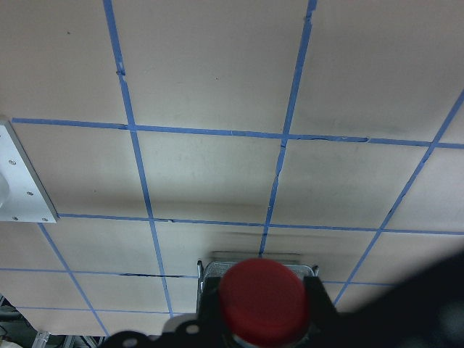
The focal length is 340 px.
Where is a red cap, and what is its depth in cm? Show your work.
Pixel: (263, 299)
Edge pixels: (220, 305), (307, 300)
Apparent span = sqrt((307 - 220)**2 + (305 - 300)**2) = 87 px
Physical span ~ 3.3 cm
Distance from the camera = focal length * physical span / apparent span = 340 * 3.3 / 87 = 12.9 cm
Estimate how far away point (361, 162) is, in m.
0.565
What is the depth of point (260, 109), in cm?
49.3
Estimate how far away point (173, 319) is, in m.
0.115
